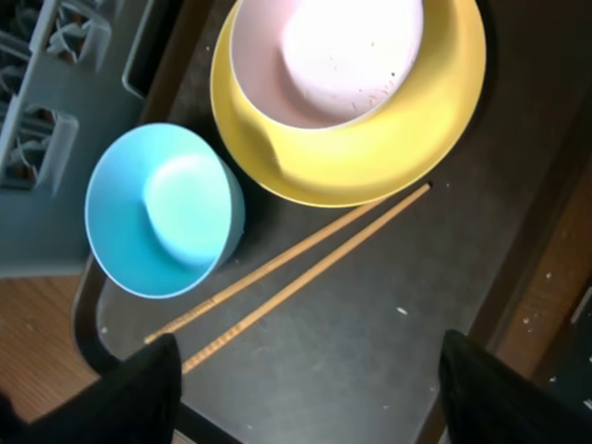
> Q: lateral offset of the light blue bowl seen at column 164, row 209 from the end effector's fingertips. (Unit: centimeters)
left 11.3 centimeters
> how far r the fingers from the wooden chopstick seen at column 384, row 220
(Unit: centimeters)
approximately 18.9 centimeters
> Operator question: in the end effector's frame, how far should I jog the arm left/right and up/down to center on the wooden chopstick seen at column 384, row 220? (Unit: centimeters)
right 5.5 centimeters / down 4.2 centimeters
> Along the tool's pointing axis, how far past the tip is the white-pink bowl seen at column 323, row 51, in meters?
approximately 0.235 meters
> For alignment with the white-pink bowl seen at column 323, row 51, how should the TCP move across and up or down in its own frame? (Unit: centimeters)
right 1.4 centimeters / up 6.3 centimeters
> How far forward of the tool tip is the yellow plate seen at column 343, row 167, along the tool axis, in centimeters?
approximately 19.8 centimeters
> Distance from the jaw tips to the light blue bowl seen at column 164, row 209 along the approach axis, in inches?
approximately 8.9 inches
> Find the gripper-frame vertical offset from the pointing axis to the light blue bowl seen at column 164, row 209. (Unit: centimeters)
down 5.5 centimeters
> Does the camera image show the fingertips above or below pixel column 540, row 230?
below
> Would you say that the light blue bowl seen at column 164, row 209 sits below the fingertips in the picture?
no
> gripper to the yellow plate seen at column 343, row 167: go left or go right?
right
